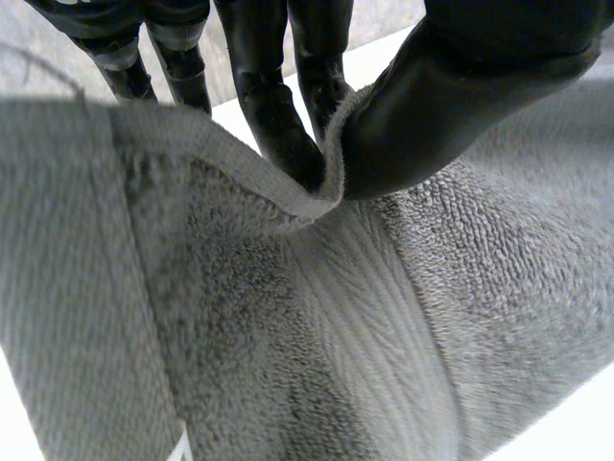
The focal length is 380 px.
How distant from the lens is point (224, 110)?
2.133 feet

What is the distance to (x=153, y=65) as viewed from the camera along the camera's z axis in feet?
1.990

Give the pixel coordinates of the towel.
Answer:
(336,336)

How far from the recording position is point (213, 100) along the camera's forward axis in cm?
68.5

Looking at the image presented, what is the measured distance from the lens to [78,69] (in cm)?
55.5

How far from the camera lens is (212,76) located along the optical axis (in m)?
0.669
